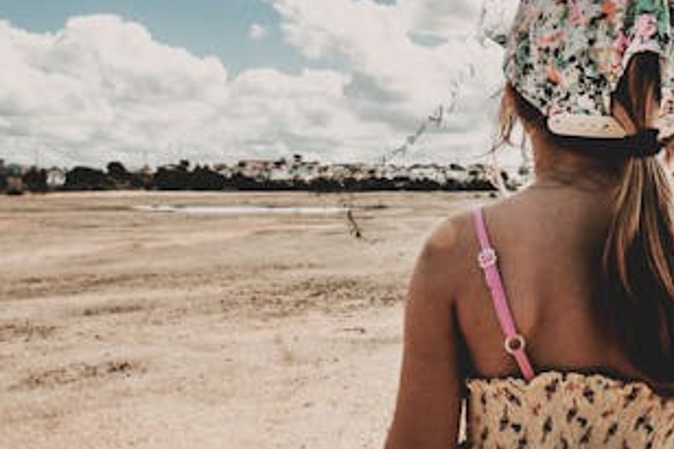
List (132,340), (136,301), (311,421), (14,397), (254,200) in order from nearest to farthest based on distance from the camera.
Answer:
(311,421), (14,397), (132,340), (136,301), (254,200)

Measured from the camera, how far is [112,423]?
725 centimetres

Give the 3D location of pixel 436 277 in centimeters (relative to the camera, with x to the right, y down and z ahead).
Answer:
(18, 9, 147)

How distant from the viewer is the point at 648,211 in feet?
4.66

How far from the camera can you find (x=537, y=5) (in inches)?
58.4

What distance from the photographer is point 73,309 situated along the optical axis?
41.2 feet

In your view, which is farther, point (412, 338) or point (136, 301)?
point (136, 301)

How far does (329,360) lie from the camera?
879 cm

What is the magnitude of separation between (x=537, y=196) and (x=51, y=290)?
1405 centimetres

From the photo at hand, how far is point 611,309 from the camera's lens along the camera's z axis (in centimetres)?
147

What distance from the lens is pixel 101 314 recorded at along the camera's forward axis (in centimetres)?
1210

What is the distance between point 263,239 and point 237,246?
1.54 meters

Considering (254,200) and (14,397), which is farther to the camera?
(254,200)

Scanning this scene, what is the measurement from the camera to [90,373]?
884 cm

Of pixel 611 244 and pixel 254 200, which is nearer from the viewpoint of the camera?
pixel 611 244

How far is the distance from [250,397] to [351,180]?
55559 millimetres

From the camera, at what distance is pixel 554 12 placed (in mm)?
1447

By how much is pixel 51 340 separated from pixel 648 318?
388 inches

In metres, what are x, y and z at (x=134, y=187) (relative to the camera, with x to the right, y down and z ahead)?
(-16.04, -3.35, 72.37)

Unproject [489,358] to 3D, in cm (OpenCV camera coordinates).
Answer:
(28, 24, 151)

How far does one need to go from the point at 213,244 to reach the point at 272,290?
27.6 feet

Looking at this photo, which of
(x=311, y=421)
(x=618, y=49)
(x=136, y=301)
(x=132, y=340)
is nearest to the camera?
(x=618, y=49)

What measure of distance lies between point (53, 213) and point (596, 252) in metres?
38.2
